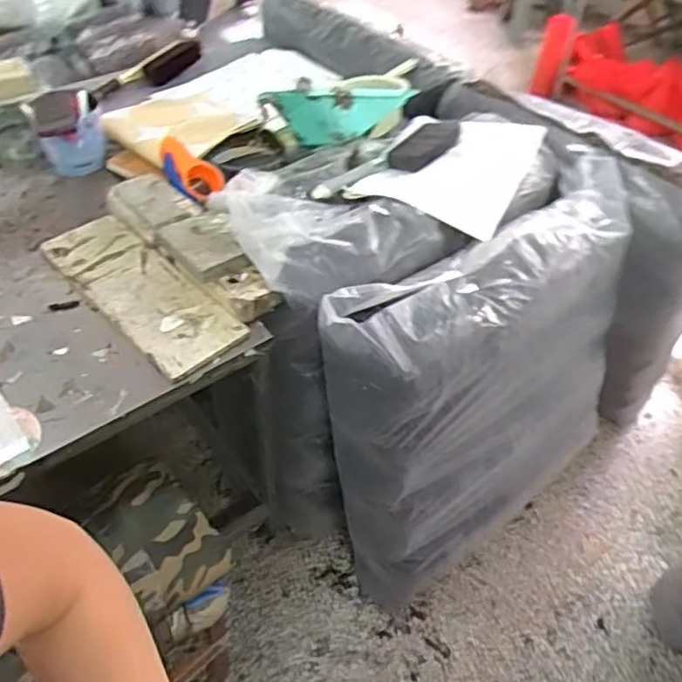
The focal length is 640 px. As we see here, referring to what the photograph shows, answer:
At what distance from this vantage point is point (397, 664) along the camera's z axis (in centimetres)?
142.2

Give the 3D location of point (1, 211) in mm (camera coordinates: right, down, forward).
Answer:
(-699, -266, 1318)

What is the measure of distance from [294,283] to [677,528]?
1.26 m

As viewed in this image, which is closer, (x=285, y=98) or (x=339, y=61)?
(x=285, y=98)

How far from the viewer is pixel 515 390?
51.27 inches

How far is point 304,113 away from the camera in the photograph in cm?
138.6

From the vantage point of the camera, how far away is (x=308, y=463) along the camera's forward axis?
4.527 feet

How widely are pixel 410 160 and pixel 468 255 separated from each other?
1.051 ft

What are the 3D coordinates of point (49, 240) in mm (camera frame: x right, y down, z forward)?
(-560, -193, 1230)

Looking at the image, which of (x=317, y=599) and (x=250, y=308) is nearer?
(x=250, y=308)

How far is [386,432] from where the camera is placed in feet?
3.65

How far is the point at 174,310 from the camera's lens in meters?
1.12

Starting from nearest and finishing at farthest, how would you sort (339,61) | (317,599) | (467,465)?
(467,465) → (317,599) → (339,61)

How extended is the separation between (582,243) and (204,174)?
78.8 centimetres

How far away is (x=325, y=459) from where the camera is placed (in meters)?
1.36

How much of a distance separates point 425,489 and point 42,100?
1.20 m

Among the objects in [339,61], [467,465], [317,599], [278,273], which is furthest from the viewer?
[339,61]

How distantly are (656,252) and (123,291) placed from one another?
3.445 feet

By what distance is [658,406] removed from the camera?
2.04 meters

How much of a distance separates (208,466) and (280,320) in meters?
0.77

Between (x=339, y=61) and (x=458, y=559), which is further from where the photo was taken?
(x=339, y=61)

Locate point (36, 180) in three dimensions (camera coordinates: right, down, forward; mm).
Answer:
(-675, -356, 1419)

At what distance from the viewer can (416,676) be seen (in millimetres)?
1406
